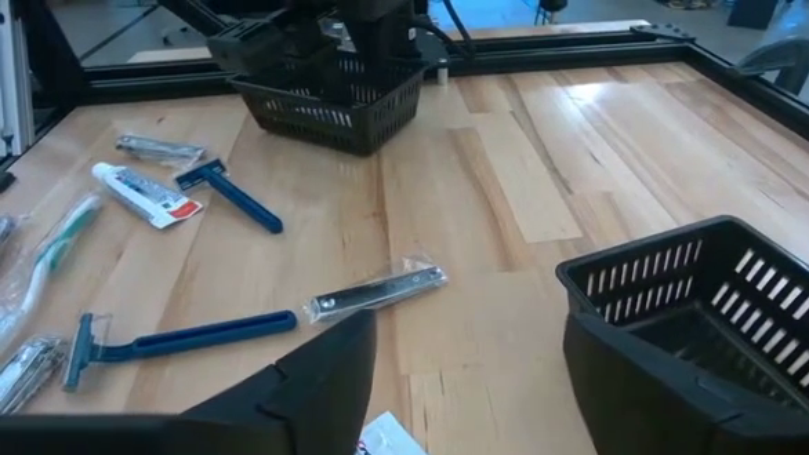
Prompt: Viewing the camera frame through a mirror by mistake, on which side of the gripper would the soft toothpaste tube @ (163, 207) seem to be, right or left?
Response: right

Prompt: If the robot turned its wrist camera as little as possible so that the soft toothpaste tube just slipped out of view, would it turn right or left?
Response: right

